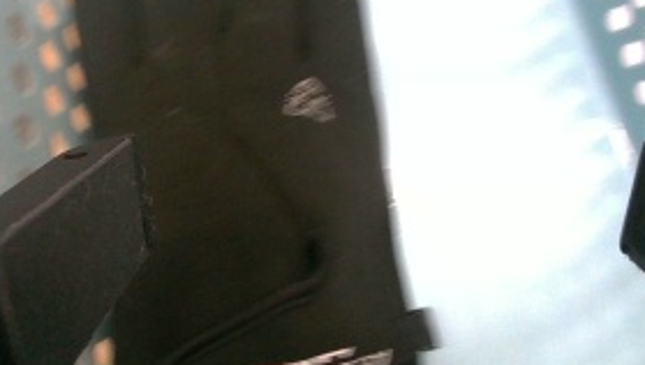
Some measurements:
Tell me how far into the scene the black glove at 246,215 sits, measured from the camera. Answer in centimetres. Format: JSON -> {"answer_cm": 14.0}
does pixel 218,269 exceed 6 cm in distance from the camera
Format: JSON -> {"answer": true}
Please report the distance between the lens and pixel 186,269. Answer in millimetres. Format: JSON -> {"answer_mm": 136}
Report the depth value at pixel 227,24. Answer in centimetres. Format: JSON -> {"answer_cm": 15.7}
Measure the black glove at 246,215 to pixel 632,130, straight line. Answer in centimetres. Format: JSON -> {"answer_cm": 14.5}
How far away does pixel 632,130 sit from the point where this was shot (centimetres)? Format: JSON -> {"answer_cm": 17.9}
